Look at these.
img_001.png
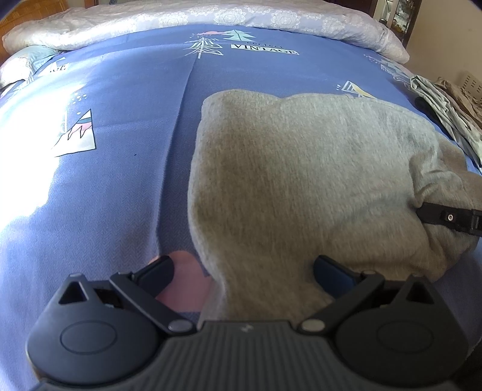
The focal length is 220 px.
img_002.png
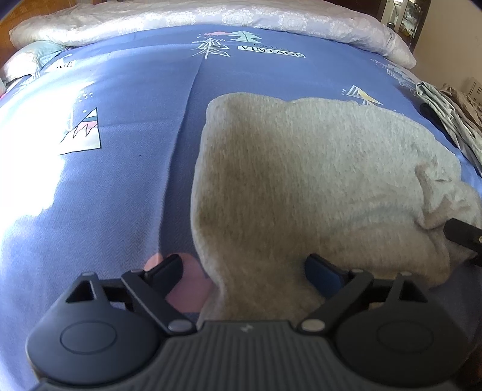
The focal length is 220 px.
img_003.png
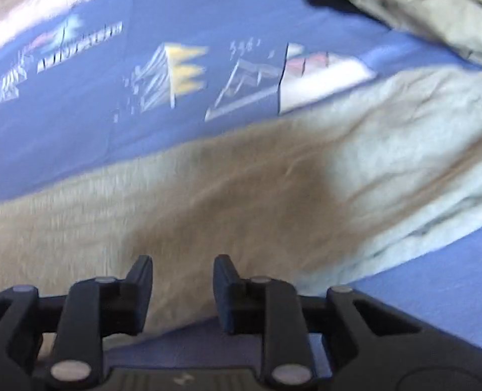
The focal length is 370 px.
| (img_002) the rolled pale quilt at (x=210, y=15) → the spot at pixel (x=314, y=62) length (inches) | 16 |
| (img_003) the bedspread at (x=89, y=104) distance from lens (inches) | 15 |
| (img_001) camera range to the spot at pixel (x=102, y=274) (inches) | 5 |
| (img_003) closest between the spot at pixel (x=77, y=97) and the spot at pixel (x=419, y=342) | spot at pixel (x=419, y=342) |
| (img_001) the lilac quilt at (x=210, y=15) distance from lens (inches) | 21 |
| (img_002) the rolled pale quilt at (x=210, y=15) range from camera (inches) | 21 |
